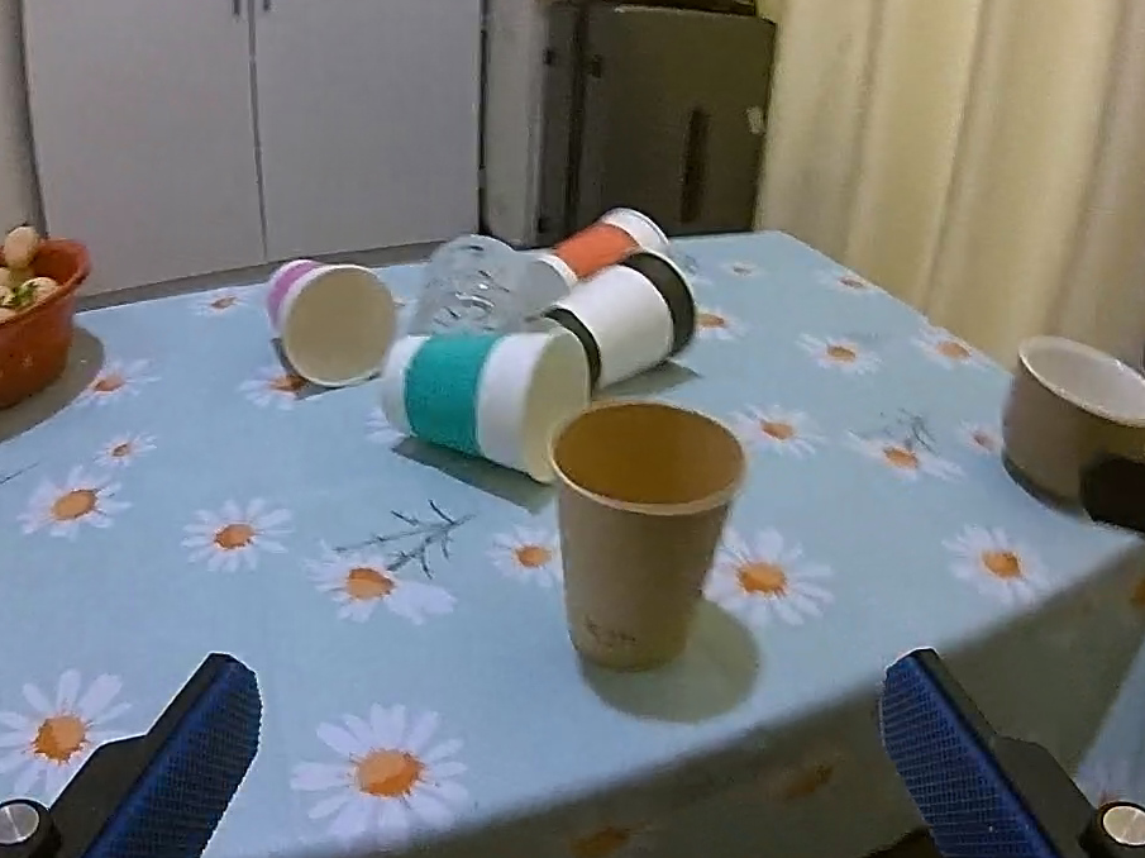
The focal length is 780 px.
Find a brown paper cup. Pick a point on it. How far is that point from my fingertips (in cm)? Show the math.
Where the fingertips would meet: pixel (574, 647), depth ≈ 13.1 cm
Brown paper cup: pixel (645, 473), depth ≈ 30.3 cm
Forward = object depth - fingertip depth = 30.3 - 13.1 = 17.2 cm
Right of the fingertips ≈ 2.7 cm
Down from the fingertips ≈ -2.3 cm
Distance = sqrt(forward^2 + right^2 + down^2) = sqrt(17.2^2 + 2.7^2 + (-2.3)^2) = 17.6 cm
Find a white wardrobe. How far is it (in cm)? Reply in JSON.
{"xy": [321, 57], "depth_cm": 146.0}
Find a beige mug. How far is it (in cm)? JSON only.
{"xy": [1081, 405], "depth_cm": 36.2}
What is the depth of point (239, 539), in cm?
34.6
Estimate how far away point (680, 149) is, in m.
1.34
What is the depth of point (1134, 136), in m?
0.72
